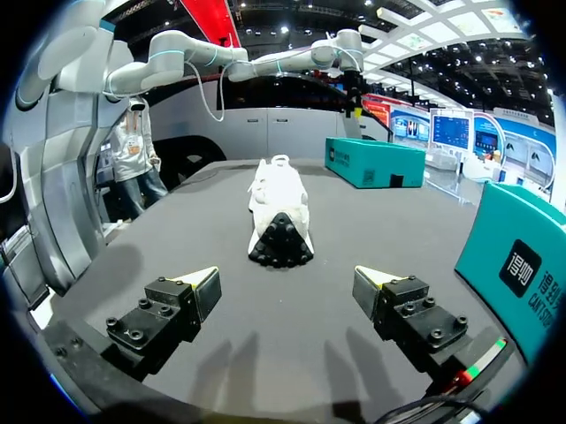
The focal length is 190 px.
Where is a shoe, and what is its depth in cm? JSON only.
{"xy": [279, 243], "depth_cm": 22.5}
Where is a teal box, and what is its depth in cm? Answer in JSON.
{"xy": [368, 163], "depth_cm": 52.6}
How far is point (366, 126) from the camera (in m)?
2.654
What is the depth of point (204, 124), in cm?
238.1
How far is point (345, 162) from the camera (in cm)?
63.3
